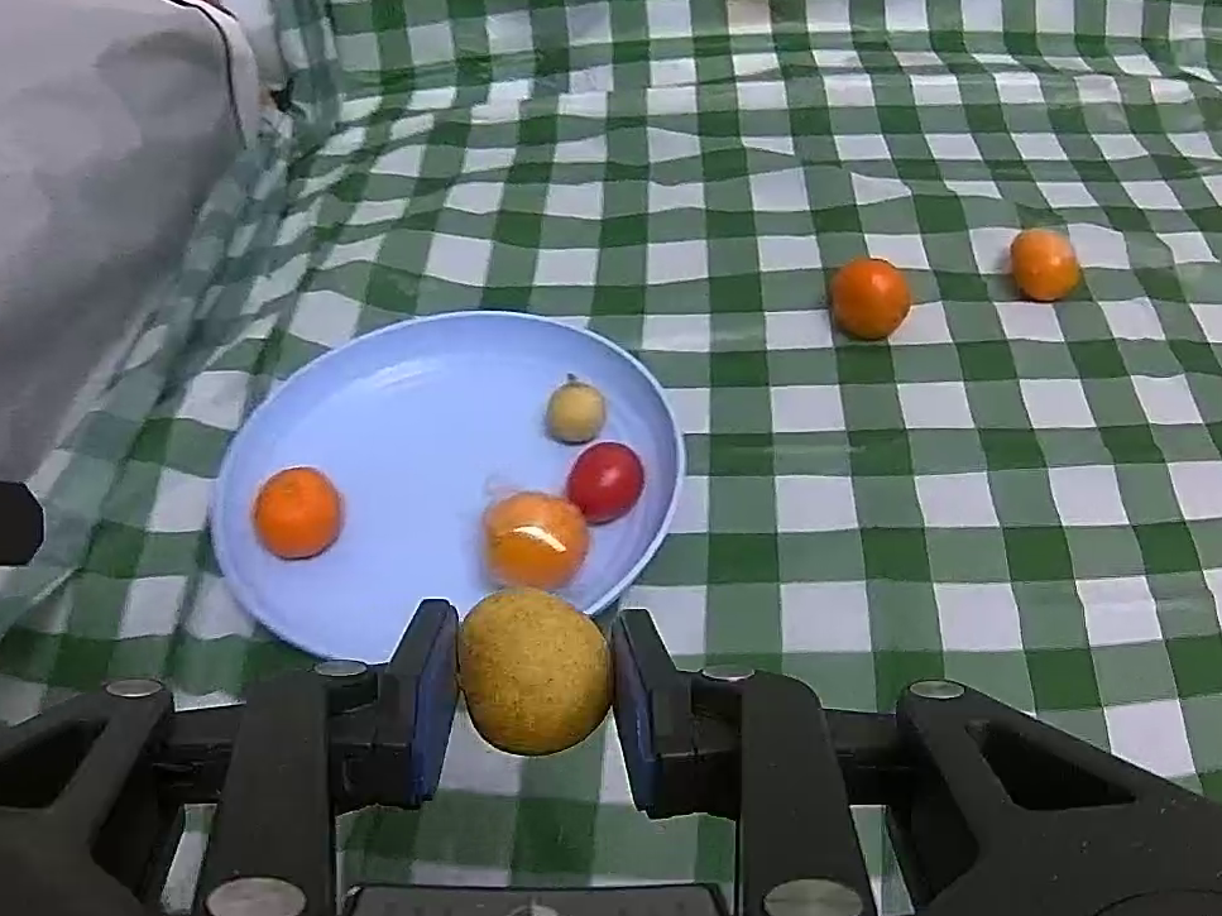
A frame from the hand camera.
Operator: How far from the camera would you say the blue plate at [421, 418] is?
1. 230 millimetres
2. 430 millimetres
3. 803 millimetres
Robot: 2. 430 millimetres
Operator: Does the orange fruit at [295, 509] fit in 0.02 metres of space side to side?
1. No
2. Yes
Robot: 1. No
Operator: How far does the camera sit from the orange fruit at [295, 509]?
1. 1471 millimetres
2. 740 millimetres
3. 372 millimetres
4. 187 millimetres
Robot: 3. 372 millimetres
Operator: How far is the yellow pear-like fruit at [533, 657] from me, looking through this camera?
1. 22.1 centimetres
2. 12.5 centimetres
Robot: 2. 12.5 centimetres
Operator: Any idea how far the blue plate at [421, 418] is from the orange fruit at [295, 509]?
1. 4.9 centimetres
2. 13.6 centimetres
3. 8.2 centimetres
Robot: 3. 8.2 centimetres
